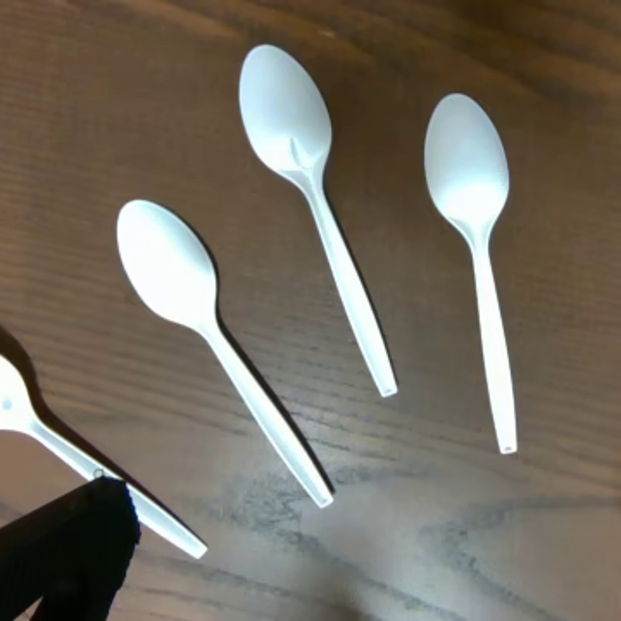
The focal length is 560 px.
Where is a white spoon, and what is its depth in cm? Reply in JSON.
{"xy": [463, 149], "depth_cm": 25.2}
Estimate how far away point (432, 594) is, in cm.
28.1
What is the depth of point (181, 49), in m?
0.25
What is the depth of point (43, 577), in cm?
7.3
